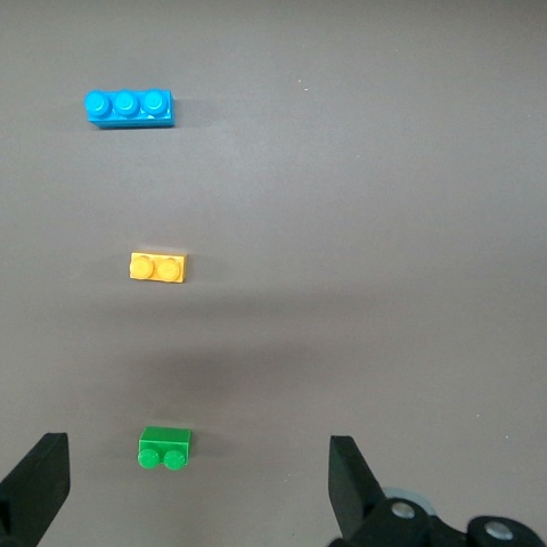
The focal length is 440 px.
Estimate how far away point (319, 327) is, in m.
0.57
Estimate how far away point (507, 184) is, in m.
0.55
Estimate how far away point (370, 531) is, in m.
0.10
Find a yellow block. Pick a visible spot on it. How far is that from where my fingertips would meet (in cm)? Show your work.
Where the fingertips would meet: at (201, 445), depth ≈ 16.4 cm
Yellow block: at (148, 267), depth ≈ 51.7 cm
Forward = object depth − fingertip depth = 51.7 − 16.4 = 35.3 cm
Right of the fingertips ≈ -8.4 cm
Down from the fingertips ≈ -7.5 cm
Total distance = √(forward² + right² + down²) = √(35.3² + (-8.4)² + (-7.5)²) = 37.1 cm
